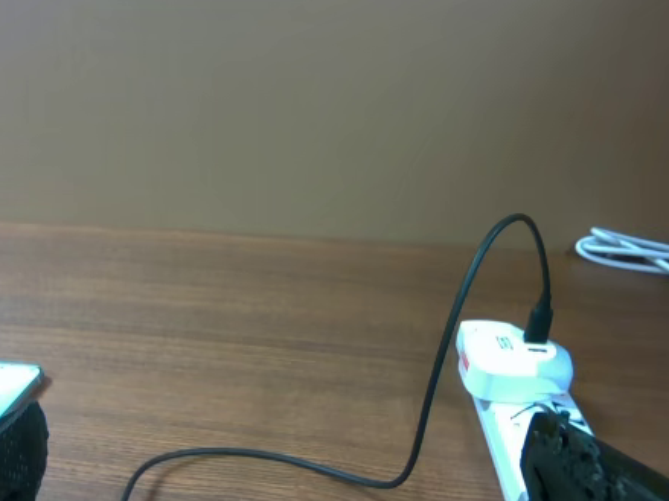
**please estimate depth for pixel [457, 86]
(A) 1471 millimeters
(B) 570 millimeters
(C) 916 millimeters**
B

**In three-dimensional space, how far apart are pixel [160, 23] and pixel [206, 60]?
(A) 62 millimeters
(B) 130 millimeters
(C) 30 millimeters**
A

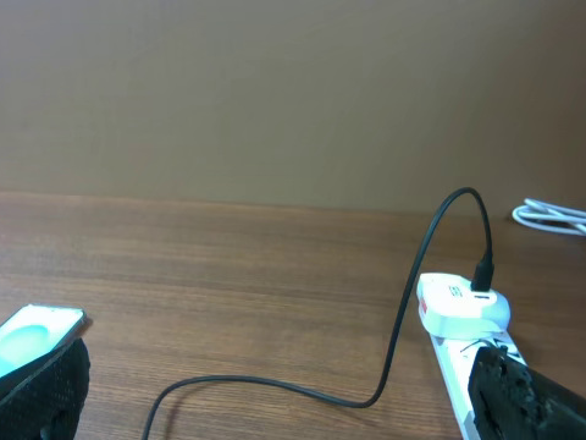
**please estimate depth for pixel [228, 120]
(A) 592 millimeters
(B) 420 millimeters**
A

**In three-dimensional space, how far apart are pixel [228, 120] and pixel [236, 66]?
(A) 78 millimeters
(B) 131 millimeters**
A

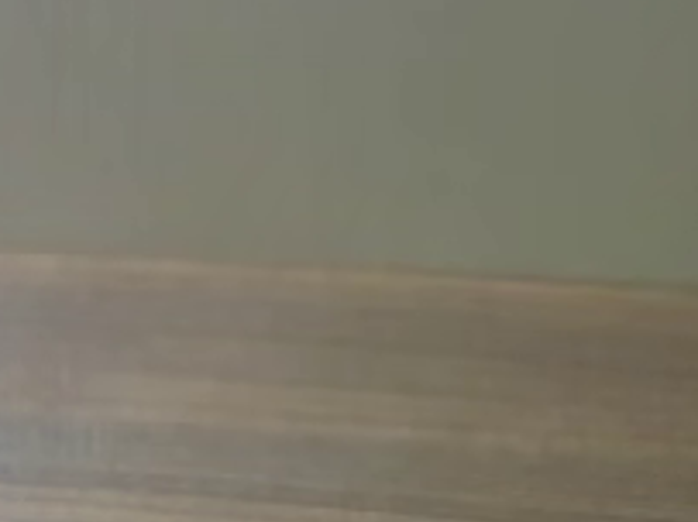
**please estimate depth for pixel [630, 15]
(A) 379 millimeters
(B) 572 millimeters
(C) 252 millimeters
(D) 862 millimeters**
B

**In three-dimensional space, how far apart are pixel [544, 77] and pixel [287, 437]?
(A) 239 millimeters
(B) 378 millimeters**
A

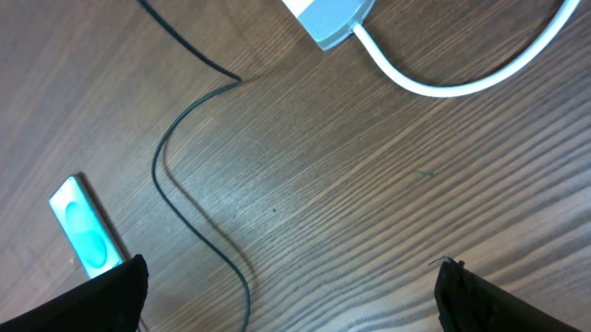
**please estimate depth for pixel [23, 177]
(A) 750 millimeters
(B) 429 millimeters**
B

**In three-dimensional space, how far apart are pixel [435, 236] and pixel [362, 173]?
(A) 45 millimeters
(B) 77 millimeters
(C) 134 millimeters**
B

